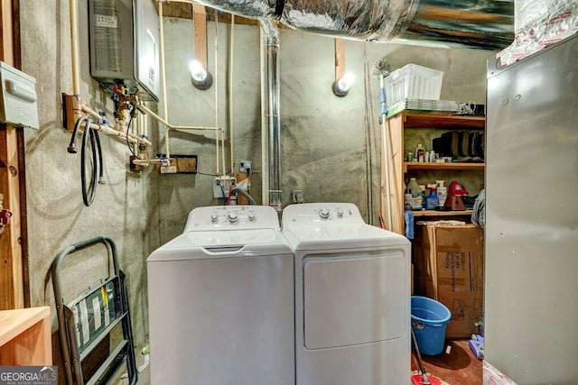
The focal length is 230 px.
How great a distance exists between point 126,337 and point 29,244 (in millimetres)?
847

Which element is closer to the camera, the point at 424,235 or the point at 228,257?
the point at 228,257

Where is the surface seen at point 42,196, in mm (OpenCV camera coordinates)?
(-1017, 15, 960)

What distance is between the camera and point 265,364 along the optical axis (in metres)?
1.25

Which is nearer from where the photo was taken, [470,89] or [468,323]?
[468,323]

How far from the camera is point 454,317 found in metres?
2.00

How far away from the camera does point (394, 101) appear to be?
214cm

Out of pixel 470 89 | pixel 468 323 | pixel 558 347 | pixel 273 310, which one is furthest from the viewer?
pixel 470 89

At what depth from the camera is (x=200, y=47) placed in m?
2.06

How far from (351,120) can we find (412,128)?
638 millimetres

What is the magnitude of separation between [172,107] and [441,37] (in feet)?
6.73

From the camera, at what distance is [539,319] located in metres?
0.76

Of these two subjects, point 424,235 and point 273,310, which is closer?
point 273,310

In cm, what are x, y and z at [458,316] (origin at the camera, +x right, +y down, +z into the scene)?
(146, 107, 200)

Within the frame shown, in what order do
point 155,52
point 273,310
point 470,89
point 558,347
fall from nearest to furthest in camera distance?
point 558,347 → point 273,310 → point 155,52 → point 470,89

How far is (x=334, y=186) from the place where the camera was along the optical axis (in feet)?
7.59

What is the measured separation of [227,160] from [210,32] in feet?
3.85

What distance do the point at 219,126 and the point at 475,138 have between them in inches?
97.0

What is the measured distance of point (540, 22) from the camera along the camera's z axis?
2.59 feet

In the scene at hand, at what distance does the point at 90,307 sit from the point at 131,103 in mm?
1260

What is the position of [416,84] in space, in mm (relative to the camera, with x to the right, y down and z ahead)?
(1101, -934, 2002)

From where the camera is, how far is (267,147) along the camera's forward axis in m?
2.09

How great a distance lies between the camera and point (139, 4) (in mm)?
1371
